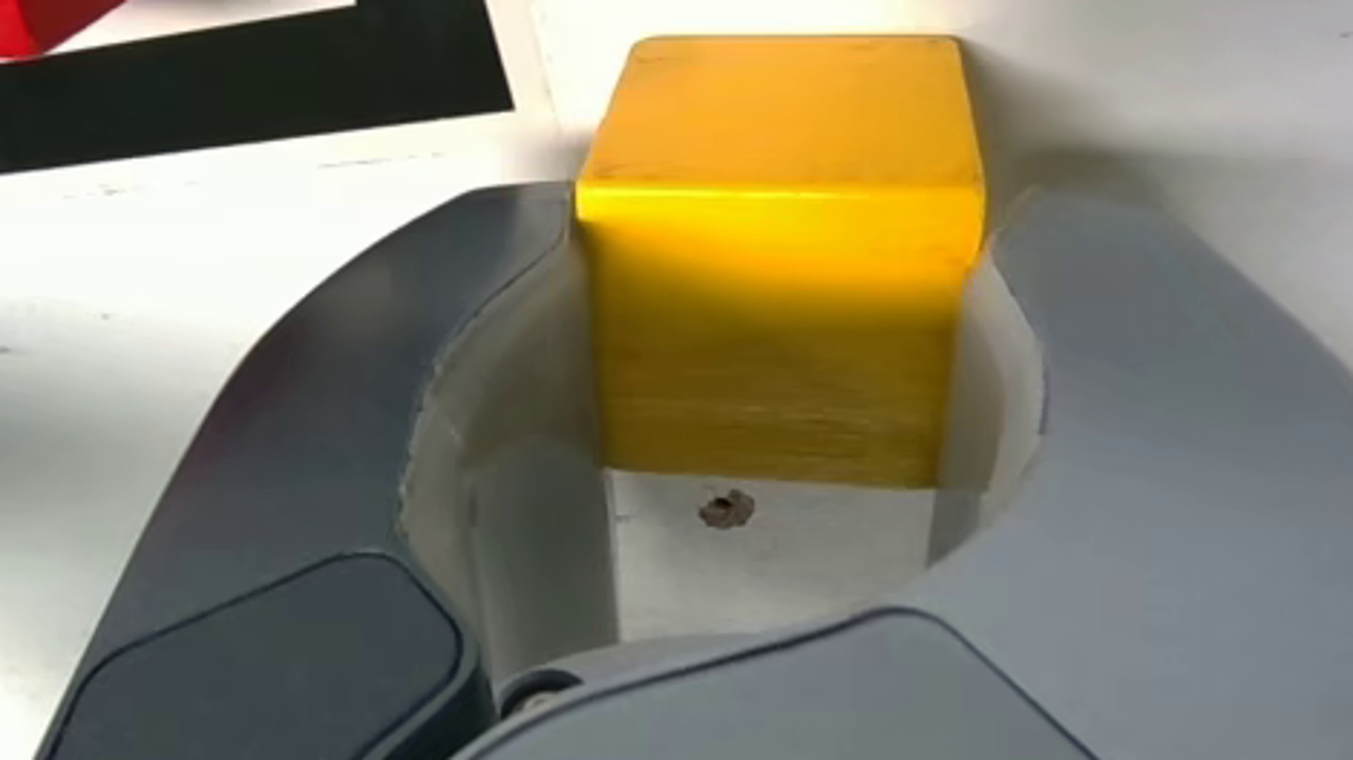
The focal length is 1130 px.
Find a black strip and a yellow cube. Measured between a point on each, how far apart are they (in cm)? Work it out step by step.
Black strip: pixel (398, 59), depth ≈ 15.6 cm
Yellow cube: pixel (781, 188), depth ≈ 10.6 cm
Offset across the image ≈ 5.0 cm
Depth offset = 15.6 - 10.6 = 5.0 cm
Total distance = √(offset across the image² + depth offset²) = √(5.0² + 5.0²) = 7.1 cm
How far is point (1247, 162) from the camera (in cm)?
13.9
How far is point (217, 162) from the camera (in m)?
0.173
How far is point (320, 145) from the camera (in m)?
0.167
